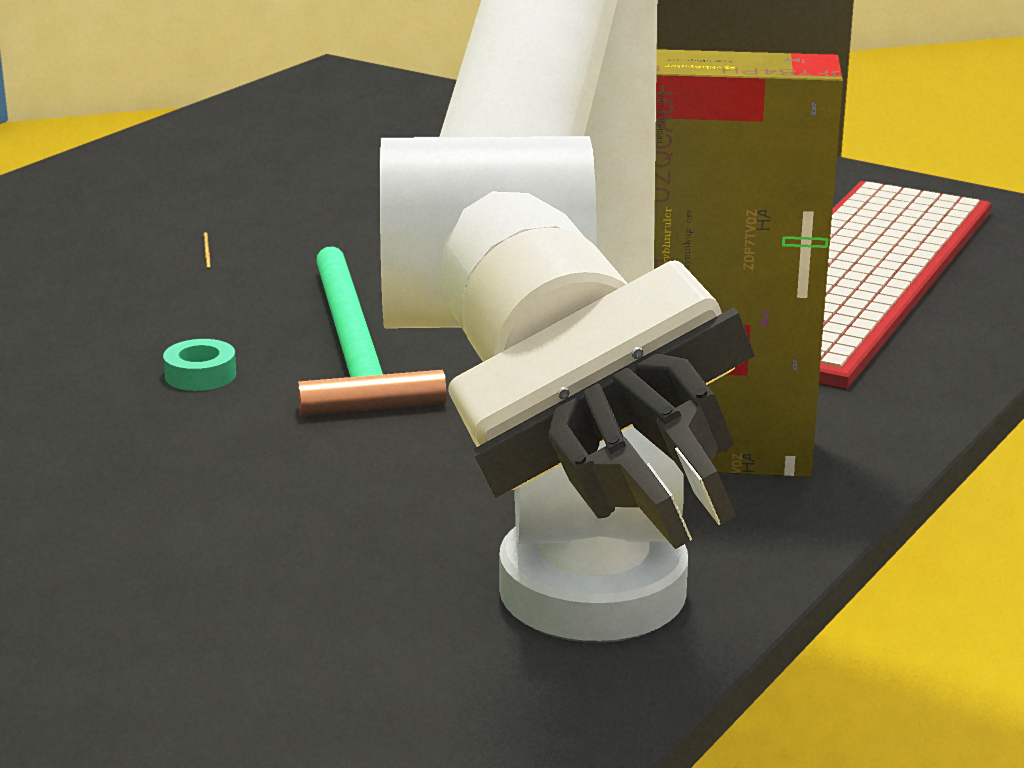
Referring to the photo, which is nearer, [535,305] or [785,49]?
[535,305]

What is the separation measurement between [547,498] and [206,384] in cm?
43.9

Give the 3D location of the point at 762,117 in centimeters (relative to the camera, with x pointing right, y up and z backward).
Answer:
(16.4, 17.5, -127.8)

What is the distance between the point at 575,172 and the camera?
0.893 metres

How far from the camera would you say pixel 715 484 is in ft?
2.363

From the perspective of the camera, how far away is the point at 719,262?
132.5 centimetres

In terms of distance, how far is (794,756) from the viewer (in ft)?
7.797

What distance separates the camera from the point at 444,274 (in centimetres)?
88.1

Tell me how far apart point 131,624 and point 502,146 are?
464 millimetres

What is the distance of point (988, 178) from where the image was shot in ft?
13.979

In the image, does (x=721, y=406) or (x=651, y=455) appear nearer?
(x=651, y=455)

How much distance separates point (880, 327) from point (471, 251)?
0.797 meters

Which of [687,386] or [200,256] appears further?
[200,256]

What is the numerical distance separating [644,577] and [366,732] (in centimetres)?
20.2

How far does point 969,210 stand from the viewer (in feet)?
5.998

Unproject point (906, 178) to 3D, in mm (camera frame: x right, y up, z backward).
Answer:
(396, 206, -1958)

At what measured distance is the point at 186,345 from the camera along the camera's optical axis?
1.543 metres
